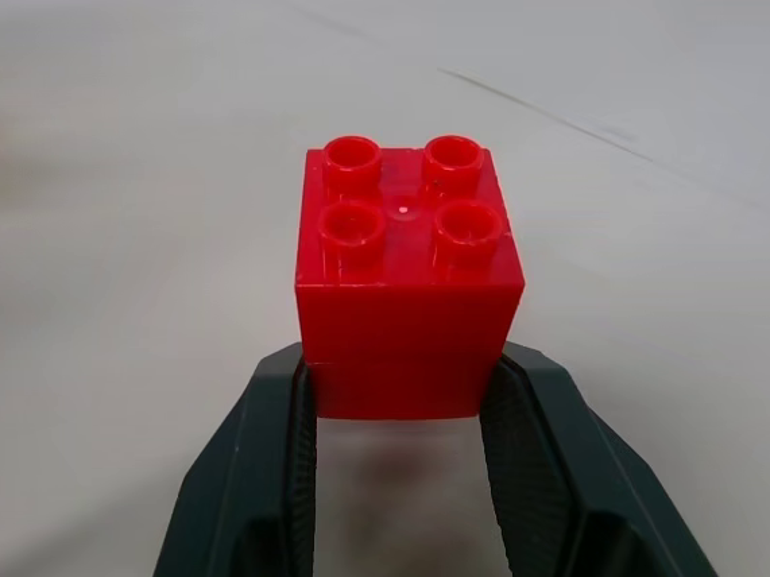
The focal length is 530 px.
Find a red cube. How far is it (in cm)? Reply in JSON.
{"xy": [406, 297], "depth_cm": 7.3}
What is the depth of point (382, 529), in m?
0.089
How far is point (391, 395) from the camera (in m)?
0.087
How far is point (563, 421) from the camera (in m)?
0.067
